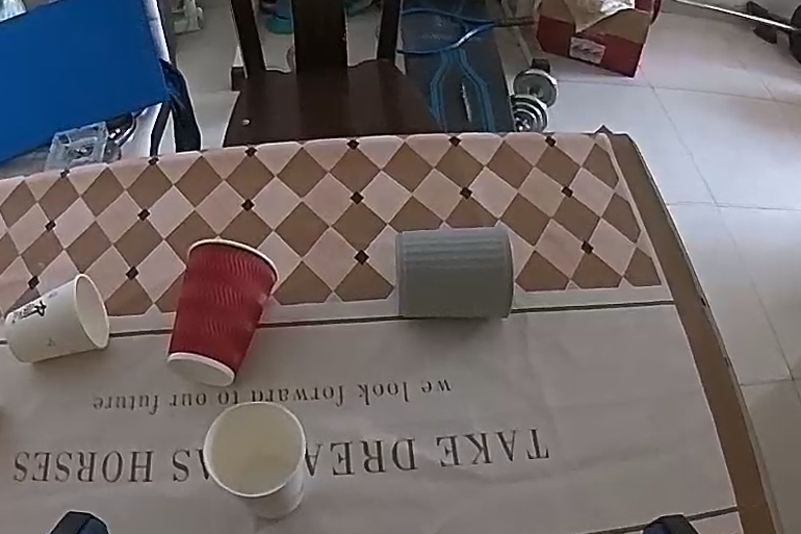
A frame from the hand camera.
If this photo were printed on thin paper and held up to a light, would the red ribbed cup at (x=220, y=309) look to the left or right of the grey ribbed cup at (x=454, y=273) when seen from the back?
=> Right
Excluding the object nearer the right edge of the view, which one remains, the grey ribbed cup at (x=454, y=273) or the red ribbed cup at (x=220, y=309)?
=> The red ribbed cup
